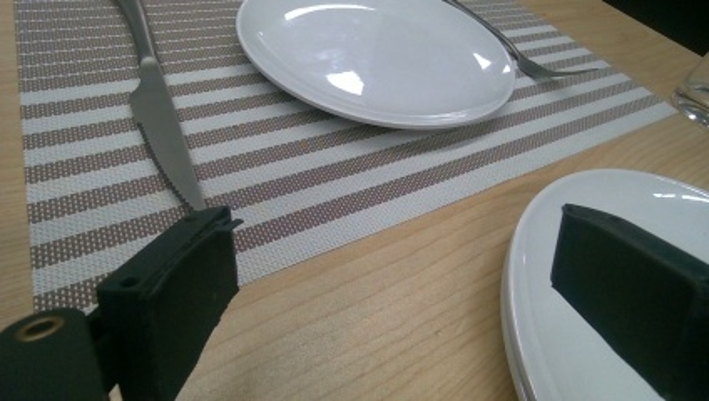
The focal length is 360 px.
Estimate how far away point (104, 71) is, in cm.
21.2
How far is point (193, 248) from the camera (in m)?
0.070
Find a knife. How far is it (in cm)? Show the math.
Pixel: (151, 101)
Opposite edges: (132, 113), (170, 101)
Size in the image = √((170 - 132)² + (113 - 101)²) = 40 px
Actual size ≈ 2.0 cm
Distance = focal length · actual size / size in the image = 360 · 2.0 / 40 = 18.0 cm
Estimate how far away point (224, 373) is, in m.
0.126
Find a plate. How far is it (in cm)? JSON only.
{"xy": [395, 62], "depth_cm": 27.0}
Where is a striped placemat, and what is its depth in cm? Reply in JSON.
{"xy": [323, 177], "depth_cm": 19.1}
